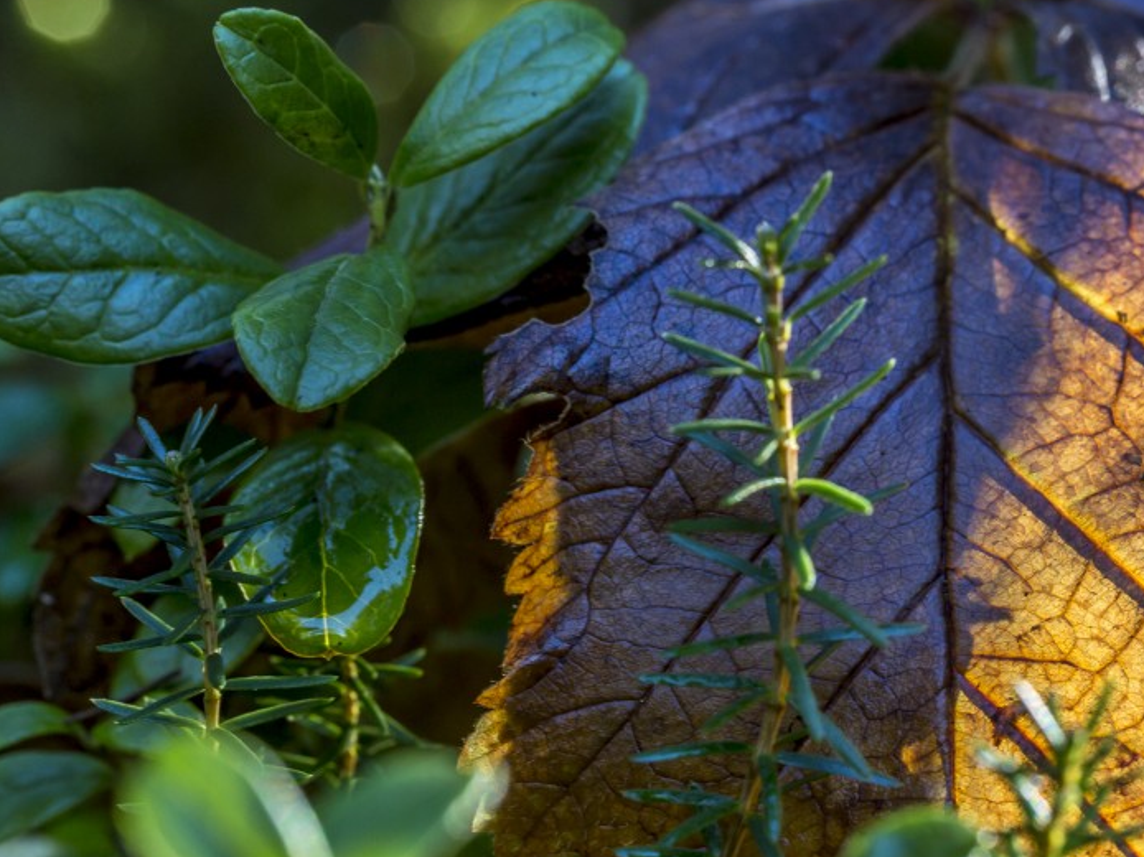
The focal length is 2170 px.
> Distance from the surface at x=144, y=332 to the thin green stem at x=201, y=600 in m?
The distance separating the thin green stem at x=201, y=600 and the surface at x=144, y=332 is roughly 0.030 m.
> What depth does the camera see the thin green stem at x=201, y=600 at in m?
The camera is separated from the thin green stem at x=201, y=600 by 0.163 m.
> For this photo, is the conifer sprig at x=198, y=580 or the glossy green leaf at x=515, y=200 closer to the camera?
Measured from the camera, the closer of the conifer sprig at x=198, y=580 and the glossy green leaf at x=515, y=200 is the conifer sprig.
